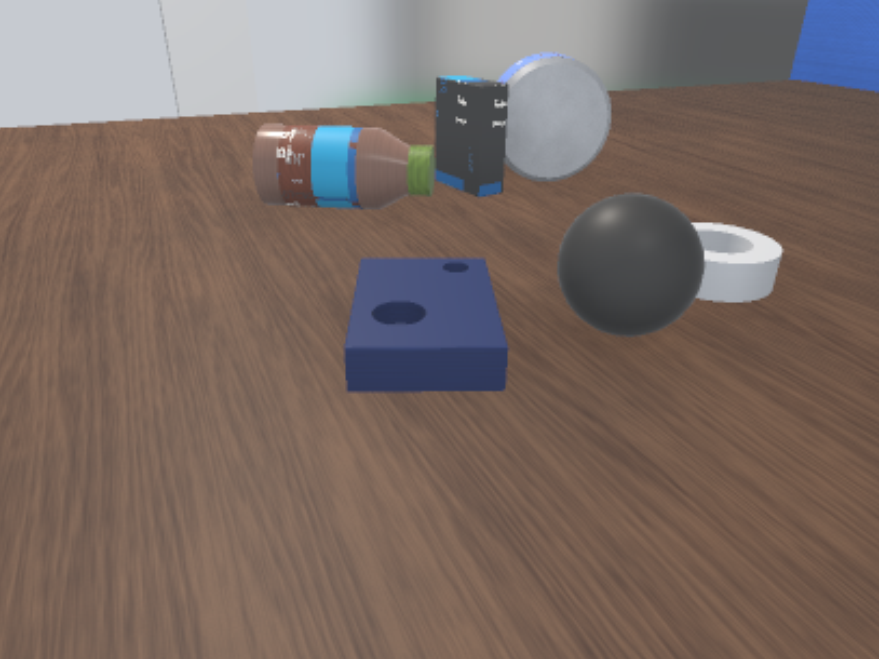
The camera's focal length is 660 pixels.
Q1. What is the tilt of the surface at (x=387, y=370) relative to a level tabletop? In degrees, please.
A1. 90

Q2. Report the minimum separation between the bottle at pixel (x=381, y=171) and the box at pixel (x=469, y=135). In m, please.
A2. 0.032

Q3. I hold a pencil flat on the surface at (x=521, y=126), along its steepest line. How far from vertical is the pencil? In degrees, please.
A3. 0

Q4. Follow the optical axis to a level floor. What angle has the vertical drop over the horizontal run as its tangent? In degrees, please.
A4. 28

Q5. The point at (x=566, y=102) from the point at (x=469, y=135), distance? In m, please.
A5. 0.075

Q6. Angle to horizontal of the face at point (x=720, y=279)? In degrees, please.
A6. 90

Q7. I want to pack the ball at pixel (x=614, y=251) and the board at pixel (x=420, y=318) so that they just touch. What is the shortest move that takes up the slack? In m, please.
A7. 0.027

